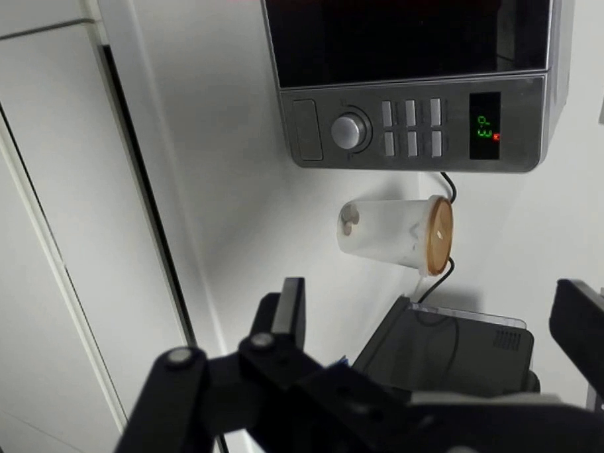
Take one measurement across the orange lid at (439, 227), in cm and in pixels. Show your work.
Real size ≈ 9.0 cm
Edge pixels: (436, 274), (442, 197)
Apparent size = √((442 − 436)² + (274 − 197)²) = 77 px
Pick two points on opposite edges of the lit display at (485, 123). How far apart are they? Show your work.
Real size ≈ 5.2 cm
Edge pixels: (485, 92), (485, 159)
Apparent size = 159 − 92 = 67 px
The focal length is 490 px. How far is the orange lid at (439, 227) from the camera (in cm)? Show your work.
Depth = focal length × real size ÷ apparent size = 490 × 9.0 ÷ 77 = 57.3 cm
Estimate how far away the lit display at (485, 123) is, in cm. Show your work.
Depth = focal length × real size ÷ apparent size = 490 × 5.2 ÷ 67 = 38.0 cm
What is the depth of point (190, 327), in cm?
48.2
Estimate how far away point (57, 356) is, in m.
0.638
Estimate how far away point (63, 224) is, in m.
0.501
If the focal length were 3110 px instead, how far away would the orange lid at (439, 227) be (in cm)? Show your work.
Depth = focal length × real size ÷ apparent size = 3110 × 9.0 ÷ 77 = 363.5 cm
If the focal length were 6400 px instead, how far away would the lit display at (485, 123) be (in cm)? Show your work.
Depth = focal length × real size ÷ apparent size = 6400 × 5.2 ÷ 67 = 496.7 cm
